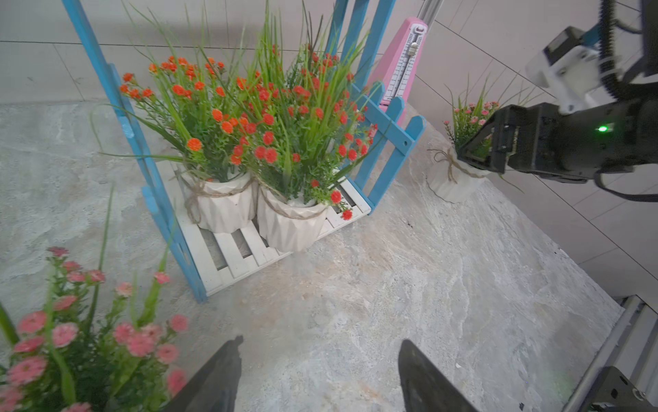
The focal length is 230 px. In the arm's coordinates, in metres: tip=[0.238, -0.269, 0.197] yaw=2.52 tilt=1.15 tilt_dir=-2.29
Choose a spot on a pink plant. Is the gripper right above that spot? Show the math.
Pink plant: pixel (65, 332)
Going straight down, the gripper lands at: (280, 381)
Offset right in the image ≈ -0.116 m
Offset up in the image ≈ 0.006 m
Image right, in the arm's axes = (cos(yaw), sin(yaw)) = (cos(2.52), sin(2.52)) = (-0.813, 0.582)
Image up, in the arm's axes = (-sin(yaw), cos(yaw)) = (-0.582, -0.813)
Move = offset right × image right + offset up × image up = -0.116 × (-0.813, 0.582) + 0.006 × (-0.582, -0.813) = (0.091, -0.072) m
Target = tip + move = (0.238, -0.269) + (0.091, -0.072) = (0.329, -0.341) m
Distance to move = √(0.091² + (-0.072)²) = 0.116 m
Lined up (within 0.02 m)? 0.116 ≥ 0.02, so no
